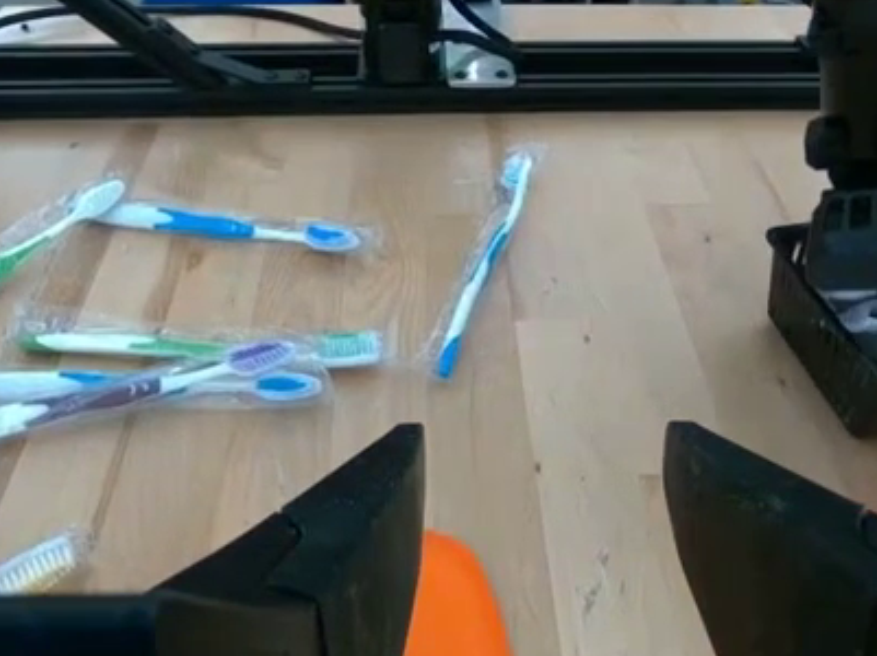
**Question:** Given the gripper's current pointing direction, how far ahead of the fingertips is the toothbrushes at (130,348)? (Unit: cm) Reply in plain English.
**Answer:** The toothbrushes at (130,348): 23.1 centimeters.

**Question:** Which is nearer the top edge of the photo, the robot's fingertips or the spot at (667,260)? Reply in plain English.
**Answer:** The spot at (667,260) is nearer the top of the photo than the robot's fingertips.

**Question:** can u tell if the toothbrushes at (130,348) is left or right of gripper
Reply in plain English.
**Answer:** Left for the toothbrushes at (130,348).

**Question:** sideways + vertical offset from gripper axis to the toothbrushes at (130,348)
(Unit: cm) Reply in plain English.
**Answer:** It's 18.4 centimeters left and 7.8 centimeters down.

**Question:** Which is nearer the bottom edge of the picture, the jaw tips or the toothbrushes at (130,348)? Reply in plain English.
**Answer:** The jaw tips are closer to the bottom edge than the toothbrushes at (130,348).

